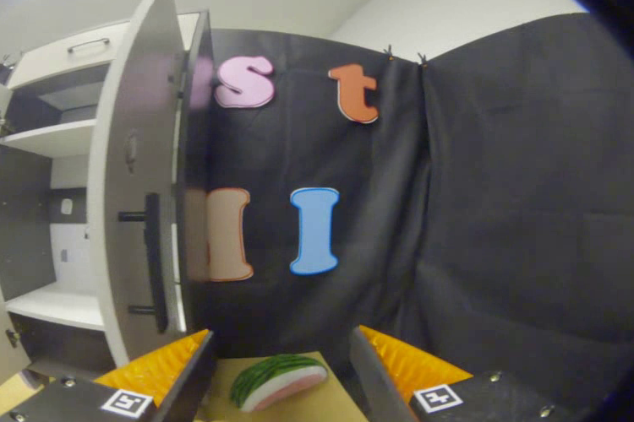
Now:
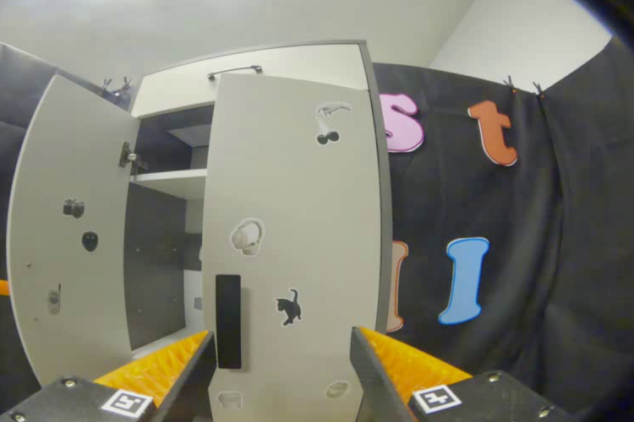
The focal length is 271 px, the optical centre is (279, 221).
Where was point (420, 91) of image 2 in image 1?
[281, 54]
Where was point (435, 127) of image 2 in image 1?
[288, 86]
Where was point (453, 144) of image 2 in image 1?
[305, 102]
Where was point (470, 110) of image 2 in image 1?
[331, 72]
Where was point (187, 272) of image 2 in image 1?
[53, 225]
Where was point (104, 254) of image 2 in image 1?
out of view
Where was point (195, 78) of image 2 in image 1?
[60, 52]
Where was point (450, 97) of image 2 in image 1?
[313, 60]
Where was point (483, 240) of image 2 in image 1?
[332, 191]
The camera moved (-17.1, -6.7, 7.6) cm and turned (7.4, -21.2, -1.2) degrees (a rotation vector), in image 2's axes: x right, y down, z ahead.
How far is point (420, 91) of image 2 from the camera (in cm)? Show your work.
Same point in image 1: (281, 54)
Lens distortion: too large to triangulate
Depth ≈ 76.7 cm
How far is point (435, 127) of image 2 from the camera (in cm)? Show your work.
Same point in image 1: (288, 86)
Lens distortion: too large to triangulate
Depth ≈ 74.9 cm
